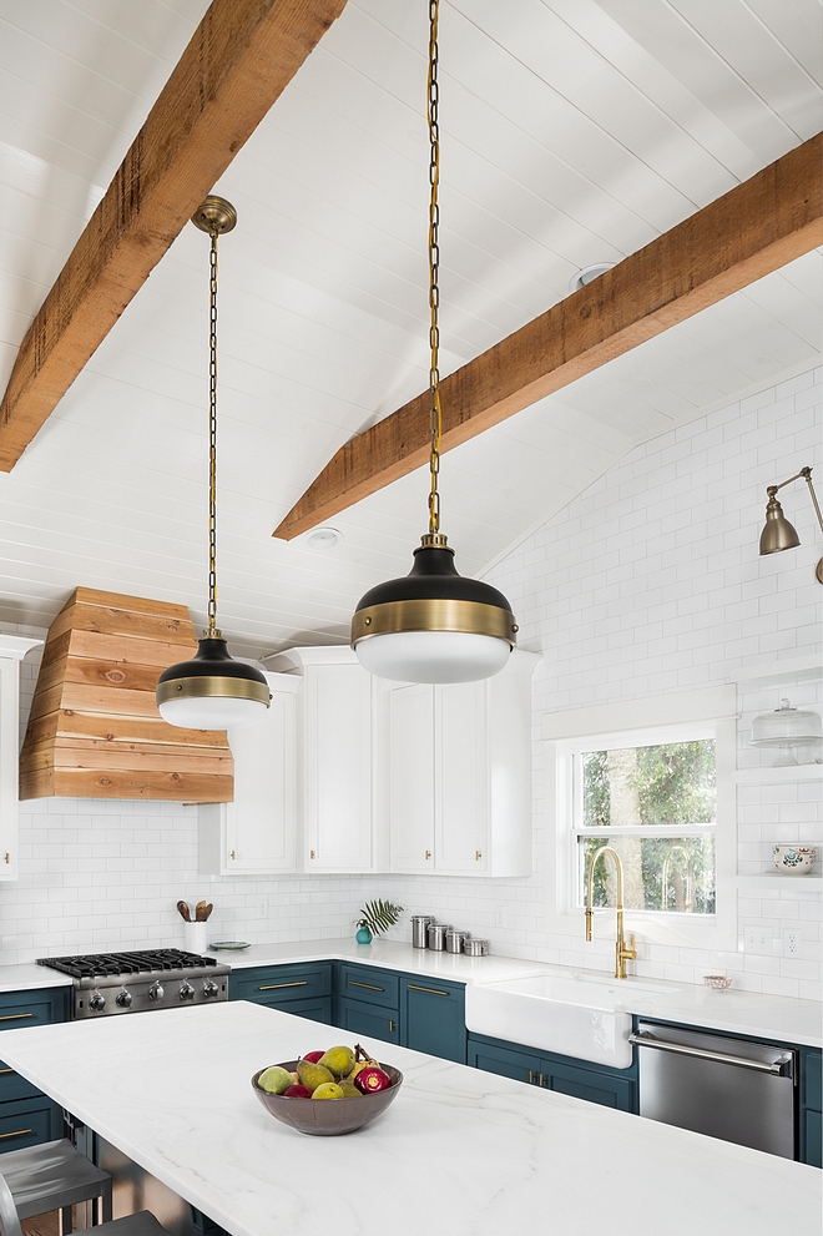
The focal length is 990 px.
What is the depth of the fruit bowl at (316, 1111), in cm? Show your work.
Edge pixels: (251, 1088), (403, 1078)
Physical size: about 32.7 cm
Size in the image = sqrt((403 - 251)^2 + (1088 - 1078)^2) = 152 px
Depth = focal length * physical size / size in the image = 990 * 32.7 / 152 = 213.0 cm
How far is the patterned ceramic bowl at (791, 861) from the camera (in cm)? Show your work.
Edge pixels: (773, 858), (815, 858)
Physical size: about 16.2 cm
Size in the image = 815 - 773 = 42 px
Depth = focal length * physical size / size in the image = 990 * 16.2 / 42 = 381.9 cm
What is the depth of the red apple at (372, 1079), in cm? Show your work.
Edge pixels: (353, 1079), (391, 1080)
Physical size: about 8.3 cm
Size in the image = sqrt((391 - 353)^2 + (1080 - 1079)^2) = 38 px
Depth = focal length * physical size / size in the image = 990 * 8.3 / 38 = 216.2 cm
